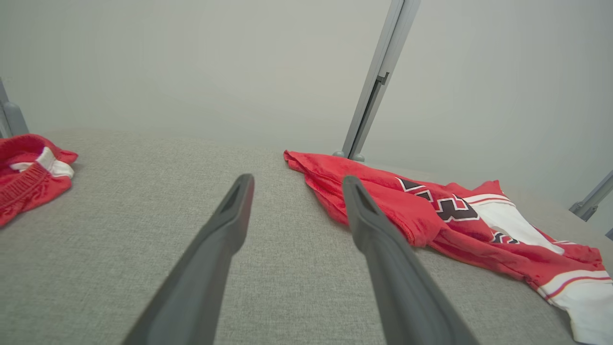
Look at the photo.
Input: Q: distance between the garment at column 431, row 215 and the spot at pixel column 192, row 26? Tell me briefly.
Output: Straight line: 64.6 cm.
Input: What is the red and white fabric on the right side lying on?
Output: It is lying on a grey, fabric-like surface.
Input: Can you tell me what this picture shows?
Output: Red and white pieces of clothing or fabric lie on a grey surface in front of a pale wall, with two dark gripper fingers reaching in from the bottom.
